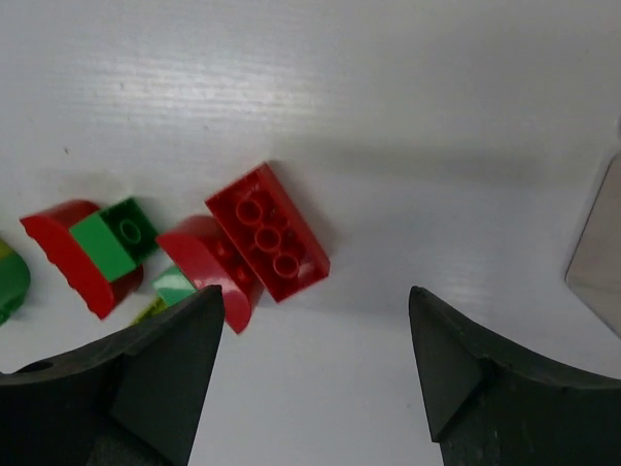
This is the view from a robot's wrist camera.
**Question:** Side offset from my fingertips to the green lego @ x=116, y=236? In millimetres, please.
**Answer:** Left by 98 millimetres.

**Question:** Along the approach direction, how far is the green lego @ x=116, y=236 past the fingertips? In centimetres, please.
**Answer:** Roughly 4.6 centimetres.

